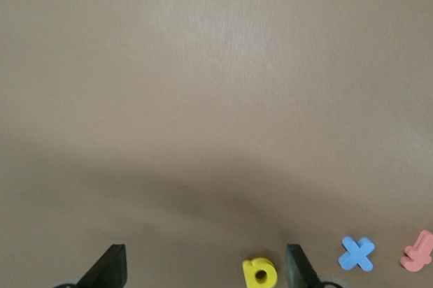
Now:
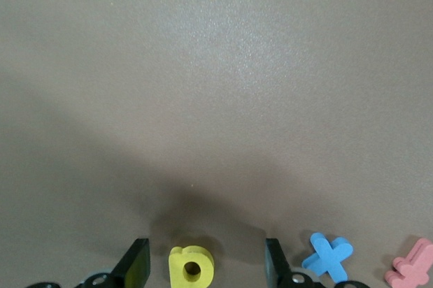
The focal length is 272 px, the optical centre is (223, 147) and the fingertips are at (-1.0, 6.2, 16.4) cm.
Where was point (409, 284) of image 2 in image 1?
[418, 265]
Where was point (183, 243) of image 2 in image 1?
[251, 256]
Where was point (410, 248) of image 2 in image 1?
[416, 238]
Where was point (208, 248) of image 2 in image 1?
[269, 258]
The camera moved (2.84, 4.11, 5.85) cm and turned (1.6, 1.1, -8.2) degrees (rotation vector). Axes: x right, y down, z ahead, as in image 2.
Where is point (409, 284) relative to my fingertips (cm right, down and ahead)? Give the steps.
In image 1: (418, 265)
Lens distortion: small
Corrected for the turn = (418, 265) rotated by (-1.6, -1.1, 8.2) degrees = (394, 299)
Parallax in x = 394 − 409 = -15 px
Pixels from centre = 394 − 223 = 171 px
Depth = (focal length × move right − pixels from centre × move ahead) / parallax = (272 × 2.84 − 171 × 5.85) / (-15) = (772.48 − 1000.35) / (-15) = -227.87 / (-15) = 15.2 cm
Right of the camera ≈ 10.5 cm
Down from the camera ≈ 7.8 cm
From the fingertips = (right, down, depth) − fingertips = (10.5, 7.8, 15.2) − (-1.0, 6.2, 16.4) = (11.5, 1.6, -1.2) cm
Would closing now pinch that exact spot? no
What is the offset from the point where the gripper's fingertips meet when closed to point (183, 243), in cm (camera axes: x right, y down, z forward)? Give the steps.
In image 1: (251, 256)
Lens distortion: small
Corrected for the turn = (251, 256) rotated by (-1.6, -1.1, 8.2) degrees = (230, 267)
Parallax in x = 230 − 183 = 47 px
Pixels from centre = 230 − 223 = 7 px
Depth = (focal length × move right − pixels from centre × move ahead) / parallax = (272 × 2.84 − 7 × 5.85) / 47 = (772.48 − 40.95) / 47 = 731.53 / 47 = 15.6 cm
Right of the camera = (x − centre x) × depth / focal length = (183 − 223) × 15.6 / 272 = -2.3 cm
Down from the camera = (y − centre y) × depth / focal length = (243 − 147) × 15.6 / 272 = 5.5 cm
From the fingertips = (right, down, depth) − fingertips = (-2.3, 5.5, 15.6) − (-1.0, 6.2, 16.4) = (-1.3, -0.7, -0.8) cm
Would closing now pinch that exact spot? yes
